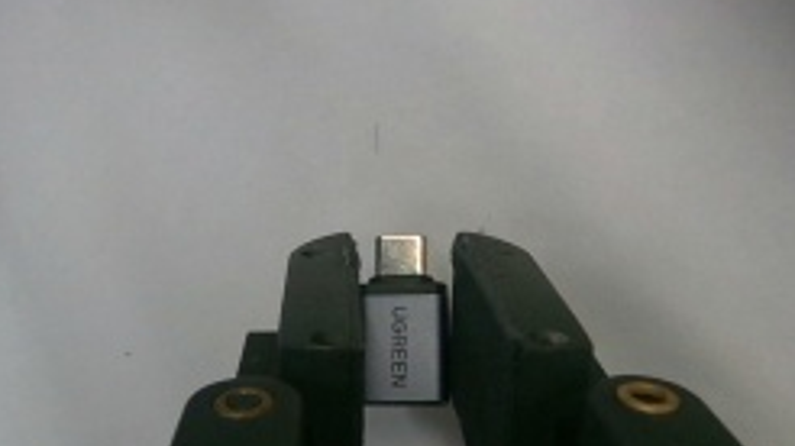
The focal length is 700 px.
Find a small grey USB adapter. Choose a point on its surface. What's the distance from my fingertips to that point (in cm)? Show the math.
Where the fingertips would meet: pixel (409, 364), depth ≈ 11.2 cm
Small grey USB adapter: pixel (405, 298), depth ≈ 9.6 cm
Ahead = object depth - fingertip depth = 9.6 - 11.2 = -1.6 cm
Right of the fingertips ≈ -0.2 cm
Down from the fingertips ≈ -1.0 cm
Distance = √(ahead² + right² + down²) = √((-1.6)² + (-0.2)² + (-1.0)²) = 1.9 cm
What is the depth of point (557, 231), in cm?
11.9
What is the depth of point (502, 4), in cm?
13.3
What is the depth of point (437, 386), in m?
0.097
